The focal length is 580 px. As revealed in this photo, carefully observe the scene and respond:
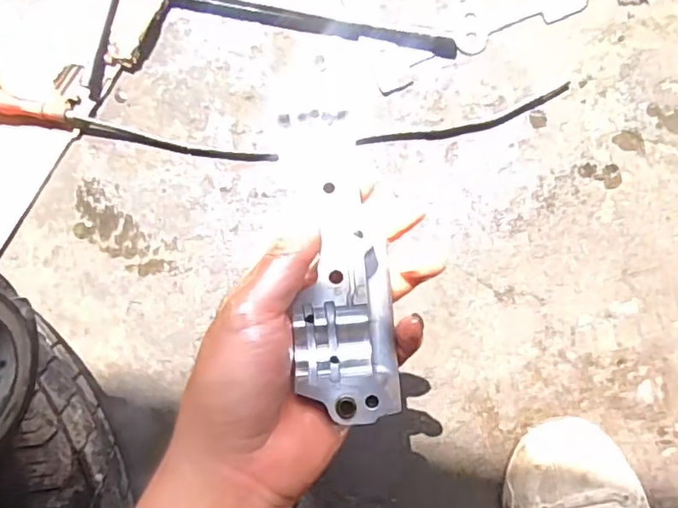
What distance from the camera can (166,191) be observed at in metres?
0.50

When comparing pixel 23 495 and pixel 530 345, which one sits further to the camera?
pixel 530 345

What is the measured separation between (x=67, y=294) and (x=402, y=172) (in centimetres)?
30.2

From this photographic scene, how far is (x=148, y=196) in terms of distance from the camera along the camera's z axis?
49.9 centimetres

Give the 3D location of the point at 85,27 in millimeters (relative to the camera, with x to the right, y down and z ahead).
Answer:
(-217, -194, 502)

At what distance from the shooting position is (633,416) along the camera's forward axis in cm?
45.9

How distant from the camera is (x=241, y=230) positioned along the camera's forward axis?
1.607 feet

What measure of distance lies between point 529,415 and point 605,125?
24.6 centimetres

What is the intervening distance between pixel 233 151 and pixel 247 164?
0.052ft

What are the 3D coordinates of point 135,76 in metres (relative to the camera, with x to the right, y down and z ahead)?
(-0.176, -0.154, 0.506)

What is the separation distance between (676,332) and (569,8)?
0.28 metres

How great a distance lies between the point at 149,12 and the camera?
0.50 metres

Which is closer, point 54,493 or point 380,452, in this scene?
point 54,493

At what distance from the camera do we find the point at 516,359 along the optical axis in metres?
0.47

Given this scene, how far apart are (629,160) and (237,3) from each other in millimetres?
357

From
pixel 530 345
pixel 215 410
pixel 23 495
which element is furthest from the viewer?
pixel 530 345

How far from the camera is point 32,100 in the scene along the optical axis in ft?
1.62

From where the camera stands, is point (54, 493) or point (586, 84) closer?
point (54, 493)

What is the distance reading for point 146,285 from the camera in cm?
49.5

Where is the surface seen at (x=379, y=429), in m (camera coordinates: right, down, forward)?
(0.032, 0.142, 0.467)

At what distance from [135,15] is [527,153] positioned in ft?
1.16

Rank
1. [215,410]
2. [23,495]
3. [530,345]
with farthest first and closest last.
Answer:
[530,345]
[23,495]
[215,410]

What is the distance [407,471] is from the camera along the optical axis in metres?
0.47
